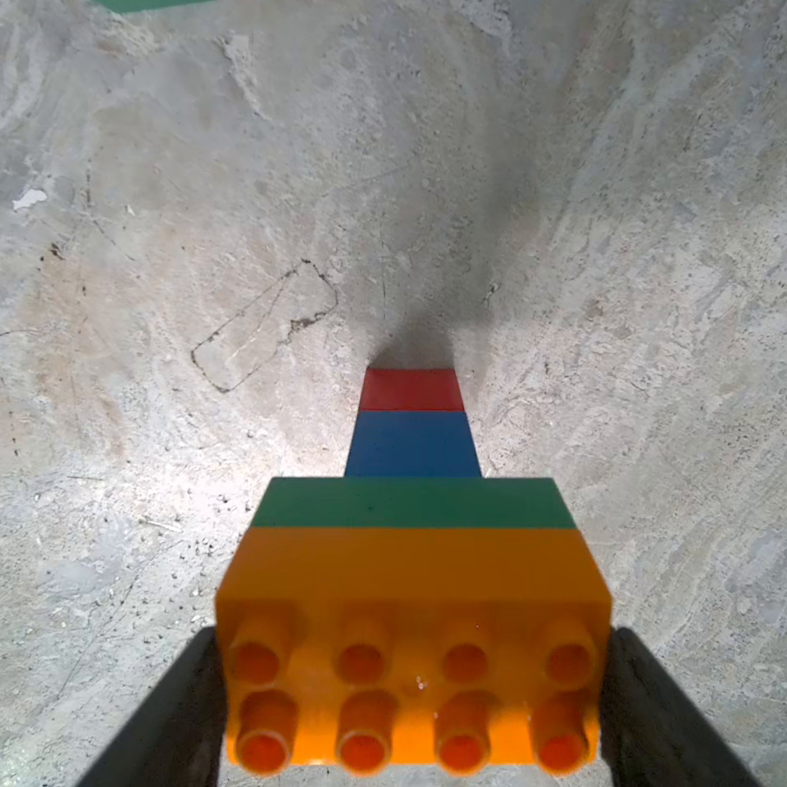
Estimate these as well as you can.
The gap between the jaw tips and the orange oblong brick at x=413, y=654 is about 8 mm.
